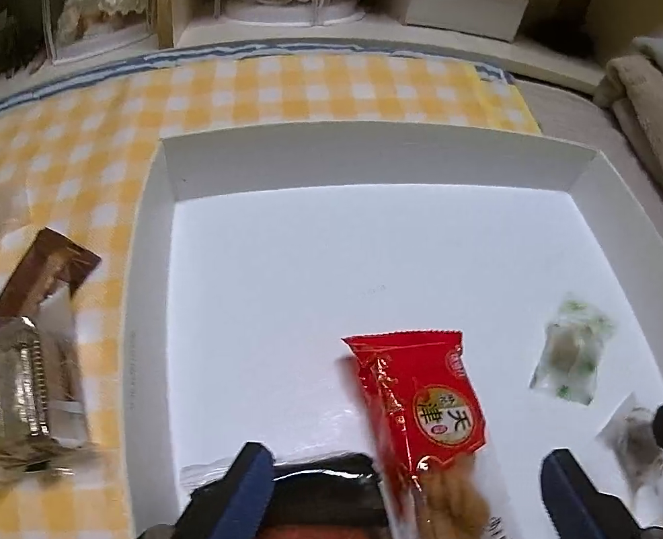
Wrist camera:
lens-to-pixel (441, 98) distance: 10.9 inches
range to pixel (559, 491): 3.0 inches
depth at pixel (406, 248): 8.0 inches
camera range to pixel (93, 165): 8.7 inches
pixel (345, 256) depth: 7.8 inches
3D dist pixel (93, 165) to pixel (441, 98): 9.1 inches
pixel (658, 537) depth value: 2.0 inches
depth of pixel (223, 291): 7.1 inches
